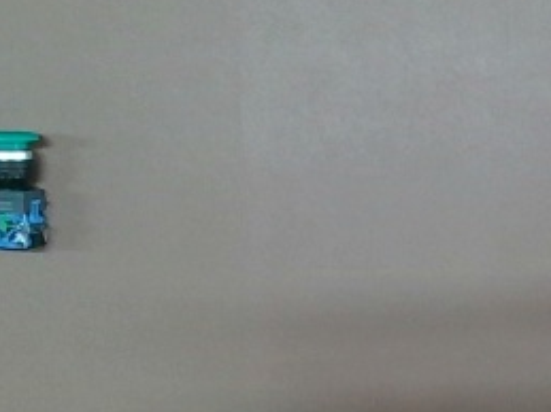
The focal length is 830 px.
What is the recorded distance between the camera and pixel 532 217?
540mm

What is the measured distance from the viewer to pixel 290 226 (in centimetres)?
57.4

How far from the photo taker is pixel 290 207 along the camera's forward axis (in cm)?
57.3

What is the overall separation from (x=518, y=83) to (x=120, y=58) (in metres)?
0.268

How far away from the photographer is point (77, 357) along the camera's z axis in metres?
0.611

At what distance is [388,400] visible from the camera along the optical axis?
0.567 meters

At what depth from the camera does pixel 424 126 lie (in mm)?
551

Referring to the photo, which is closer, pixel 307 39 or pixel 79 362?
pixel 307 39

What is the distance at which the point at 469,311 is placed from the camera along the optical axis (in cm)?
55.2

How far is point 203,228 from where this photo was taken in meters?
0.586

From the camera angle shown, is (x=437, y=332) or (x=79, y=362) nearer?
(x=437, y=332)

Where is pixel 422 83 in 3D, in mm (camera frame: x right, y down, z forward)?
(99, -82, 549)

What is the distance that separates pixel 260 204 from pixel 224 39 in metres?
0.113

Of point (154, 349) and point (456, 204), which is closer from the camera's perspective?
point (456, 204)

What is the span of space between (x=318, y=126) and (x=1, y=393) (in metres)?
0.299

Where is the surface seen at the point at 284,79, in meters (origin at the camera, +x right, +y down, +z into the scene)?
(0.008, -0.084, 0.568)

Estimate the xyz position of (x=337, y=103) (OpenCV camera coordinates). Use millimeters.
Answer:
(43, -69, 562)

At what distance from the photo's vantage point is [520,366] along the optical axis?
0.547 meters

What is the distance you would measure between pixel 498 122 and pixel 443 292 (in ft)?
0.399

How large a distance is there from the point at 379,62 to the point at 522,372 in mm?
234

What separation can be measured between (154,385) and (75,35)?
24.7 centimetres
